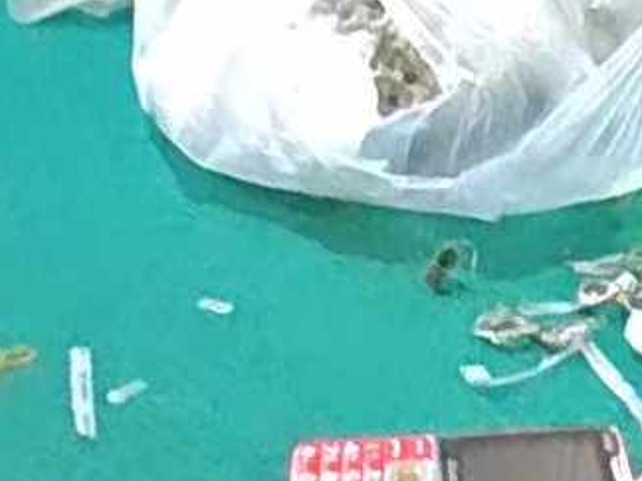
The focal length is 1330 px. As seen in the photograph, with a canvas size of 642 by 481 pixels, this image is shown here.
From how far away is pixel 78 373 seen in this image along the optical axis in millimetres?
599

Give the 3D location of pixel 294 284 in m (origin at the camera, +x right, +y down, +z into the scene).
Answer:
(-0.012, 0.021, 0.653)

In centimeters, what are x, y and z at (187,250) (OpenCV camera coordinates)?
(-6.7, 0.4, 70.0)

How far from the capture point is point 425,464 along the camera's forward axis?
0.49m

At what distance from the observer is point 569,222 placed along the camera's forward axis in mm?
678

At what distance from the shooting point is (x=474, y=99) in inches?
25.45

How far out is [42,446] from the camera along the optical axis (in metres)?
0.56

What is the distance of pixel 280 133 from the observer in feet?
2.29

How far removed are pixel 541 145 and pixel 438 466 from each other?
0.21 m

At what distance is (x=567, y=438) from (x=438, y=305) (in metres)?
0.14

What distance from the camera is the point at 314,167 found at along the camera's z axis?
67.8 cm

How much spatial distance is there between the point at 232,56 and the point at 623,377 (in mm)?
295

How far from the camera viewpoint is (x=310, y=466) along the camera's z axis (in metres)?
0.49

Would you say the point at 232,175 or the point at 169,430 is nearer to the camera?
the point at 169,430

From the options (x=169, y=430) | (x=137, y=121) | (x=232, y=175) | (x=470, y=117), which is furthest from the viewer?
(x=137, y=121)

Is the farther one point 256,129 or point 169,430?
point 256,129

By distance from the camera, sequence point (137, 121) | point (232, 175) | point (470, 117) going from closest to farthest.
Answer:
point (470, 117) → point (232, 175) → point (137, 121)

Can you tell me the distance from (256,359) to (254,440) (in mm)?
56

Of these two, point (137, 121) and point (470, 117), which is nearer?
point (470, 117)

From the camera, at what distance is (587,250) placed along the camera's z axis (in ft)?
2.17

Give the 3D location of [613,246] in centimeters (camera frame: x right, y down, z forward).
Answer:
(14.8, 0.4, 66.5)

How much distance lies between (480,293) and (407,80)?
15.9 centimetres
